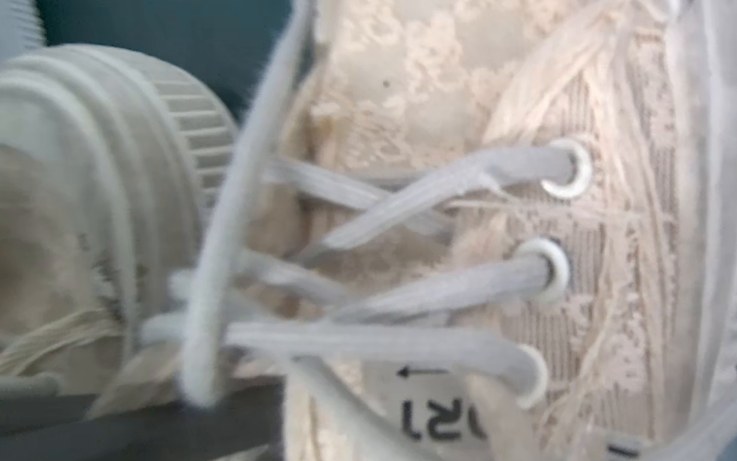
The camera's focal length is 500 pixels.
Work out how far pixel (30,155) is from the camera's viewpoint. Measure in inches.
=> About 6.3in.
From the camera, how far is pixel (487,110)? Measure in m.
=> 0.113m, roughly.
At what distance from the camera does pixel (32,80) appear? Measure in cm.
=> 16.2cm from the camera.
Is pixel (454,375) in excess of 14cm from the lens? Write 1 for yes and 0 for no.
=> 0
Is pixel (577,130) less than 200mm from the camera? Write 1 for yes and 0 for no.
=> 1
